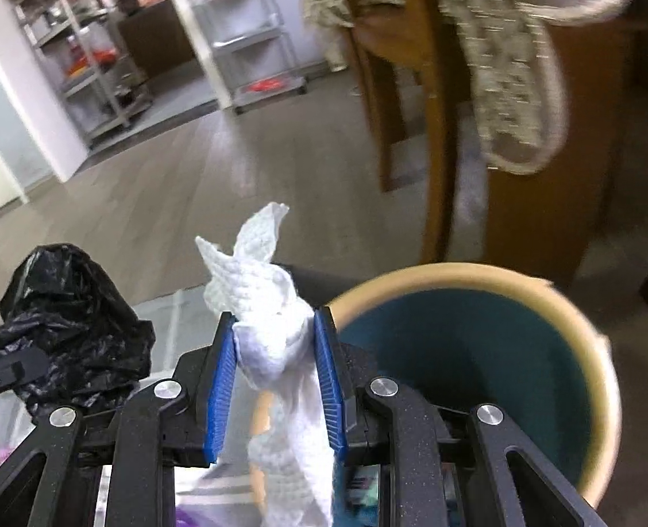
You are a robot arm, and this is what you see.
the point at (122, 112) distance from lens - 1.87 meters
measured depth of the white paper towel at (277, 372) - 0.11 meters
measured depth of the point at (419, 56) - 0.33 meters
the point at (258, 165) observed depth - 1.05 meters
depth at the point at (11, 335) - 0.14 meters
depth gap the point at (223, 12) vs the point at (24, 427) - 0.95 meters
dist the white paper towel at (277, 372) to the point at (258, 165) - 1.02 meters
